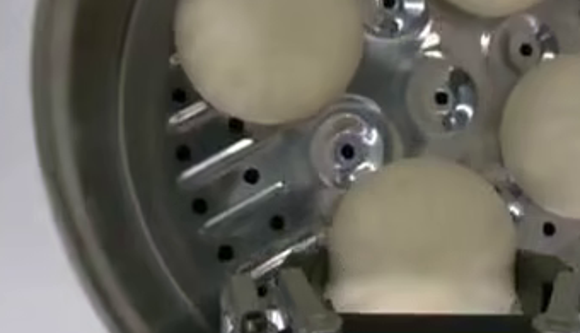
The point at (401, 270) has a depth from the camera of 230 mm.
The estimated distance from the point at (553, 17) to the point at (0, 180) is 349 mm.
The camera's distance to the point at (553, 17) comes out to 258 mm.
